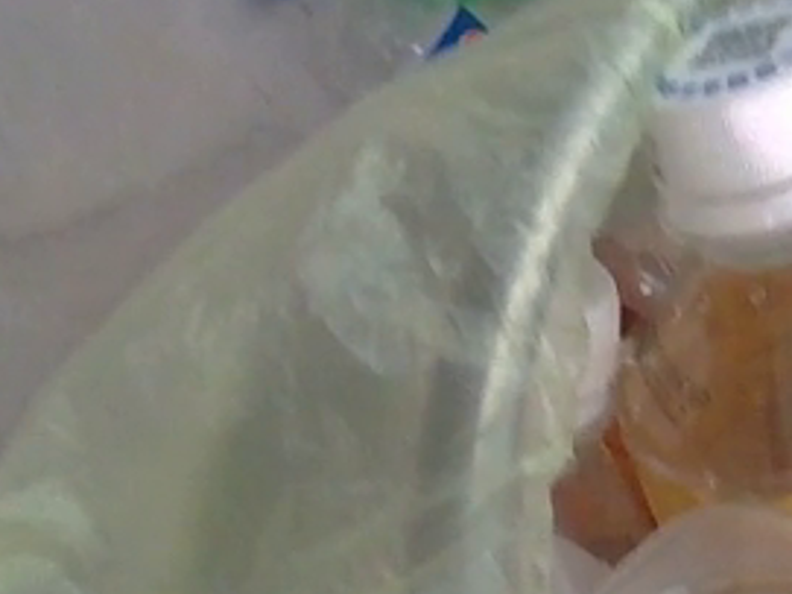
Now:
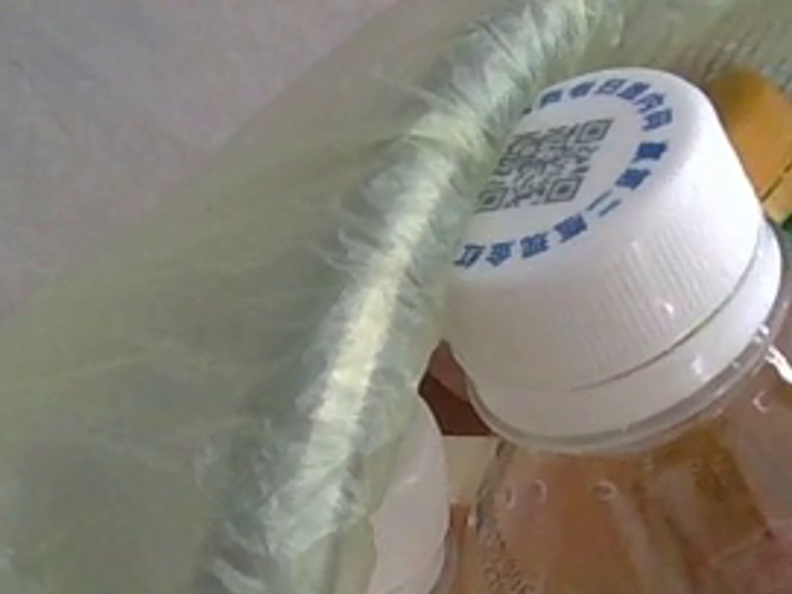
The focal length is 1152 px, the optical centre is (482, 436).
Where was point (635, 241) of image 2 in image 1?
moved
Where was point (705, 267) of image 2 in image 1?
moved
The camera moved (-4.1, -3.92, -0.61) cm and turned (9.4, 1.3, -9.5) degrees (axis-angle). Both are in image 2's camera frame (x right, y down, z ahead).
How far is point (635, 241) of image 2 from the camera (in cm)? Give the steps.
Same point in image 1: it moved, so can't triangulate
Depth by eye ~ 10.9 cm
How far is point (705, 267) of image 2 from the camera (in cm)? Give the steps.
Same point in image 1: it moved, so can't triangulate
Depth by eye ~ 11.3 cm
